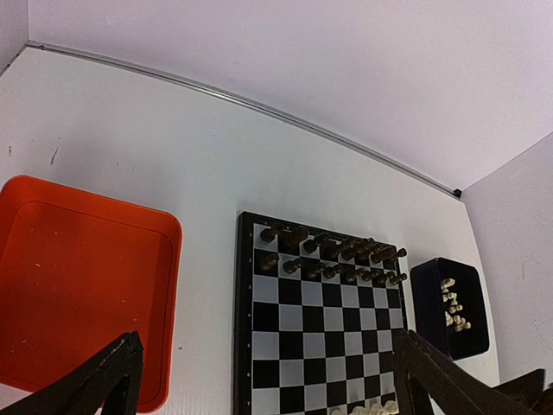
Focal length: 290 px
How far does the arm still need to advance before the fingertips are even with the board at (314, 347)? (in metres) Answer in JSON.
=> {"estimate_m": 0.149}
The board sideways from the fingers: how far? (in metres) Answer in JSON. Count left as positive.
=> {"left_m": -0.053}
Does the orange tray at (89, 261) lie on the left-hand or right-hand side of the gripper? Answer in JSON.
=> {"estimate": "left"}
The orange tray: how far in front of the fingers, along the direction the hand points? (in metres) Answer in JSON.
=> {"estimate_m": 0.144}
